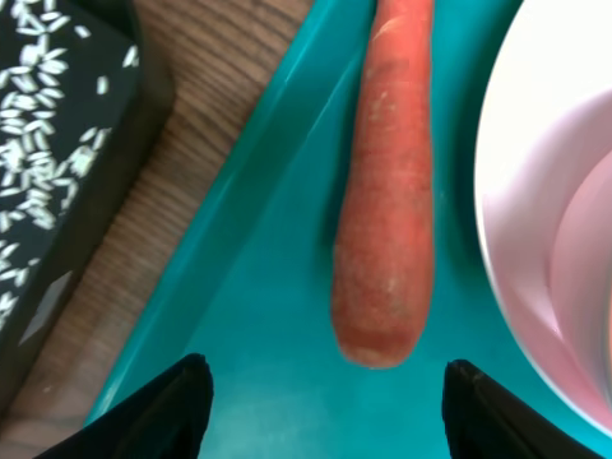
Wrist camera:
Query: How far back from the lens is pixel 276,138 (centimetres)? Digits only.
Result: 13.0
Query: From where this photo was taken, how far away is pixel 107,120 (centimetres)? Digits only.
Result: 13.9
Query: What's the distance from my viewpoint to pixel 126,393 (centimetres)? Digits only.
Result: 13.8
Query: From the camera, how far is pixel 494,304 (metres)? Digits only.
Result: 0.138
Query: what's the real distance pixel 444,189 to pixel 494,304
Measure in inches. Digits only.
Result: 1.7
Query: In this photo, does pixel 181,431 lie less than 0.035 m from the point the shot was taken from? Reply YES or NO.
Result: NO
